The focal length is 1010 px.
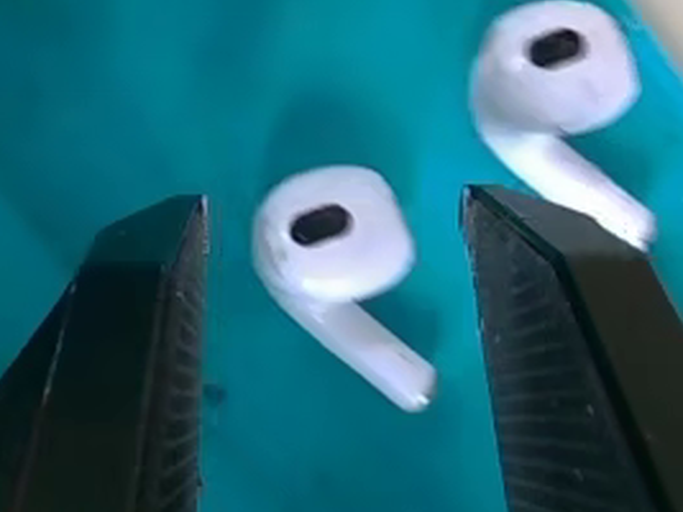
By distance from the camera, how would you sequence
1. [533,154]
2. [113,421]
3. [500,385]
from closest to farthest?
[113,421], [500,385], [533,154]

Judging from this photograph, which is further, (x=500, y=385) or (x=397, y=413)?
(x=397, y=413)

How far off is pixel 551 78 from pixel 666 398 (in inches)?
2.11

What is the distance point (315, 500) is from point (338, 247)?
0.039m

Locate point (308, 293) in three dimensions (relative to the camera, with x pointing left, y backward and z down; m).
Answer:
(0.004, -0.116, 0.004)

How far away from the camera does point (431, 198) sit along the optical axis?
5.00 inches

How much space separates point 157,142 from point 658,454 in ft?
0.252

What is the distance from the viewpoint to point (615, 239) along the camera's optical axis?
82 mm

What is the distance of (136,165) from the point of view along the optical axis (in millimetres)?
124

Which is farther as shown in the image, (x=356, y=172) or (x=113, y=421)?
(x=356, y=172)

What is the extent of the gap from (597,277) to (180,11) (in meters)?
0.065

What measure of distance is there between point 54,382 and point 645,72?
0.086 m

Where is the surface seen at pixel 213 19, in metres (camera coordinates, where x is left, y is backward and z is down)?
(0.015, -0.119, -0.028)

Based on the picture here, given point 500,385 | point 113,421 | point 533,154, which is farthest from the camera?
point 533,154

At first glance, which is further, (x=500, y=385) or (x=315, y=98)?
(x=315, y=98)

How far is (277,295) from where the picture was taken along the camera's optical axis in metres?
0.122

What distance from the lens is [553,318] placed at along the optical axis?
0.077 m

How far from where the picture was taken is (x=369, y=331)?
0.126 metres

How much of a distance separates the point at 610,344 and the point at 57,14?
0.078m

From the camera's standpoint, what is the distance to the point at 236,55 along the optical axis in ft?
0.395

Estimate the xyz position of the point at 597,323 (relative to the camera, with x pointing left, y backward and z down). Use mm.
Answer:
(-18, -73, 5)

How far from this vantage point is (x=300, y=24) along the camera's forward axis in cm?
12.0

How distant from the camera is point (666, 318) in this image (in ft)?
0.242
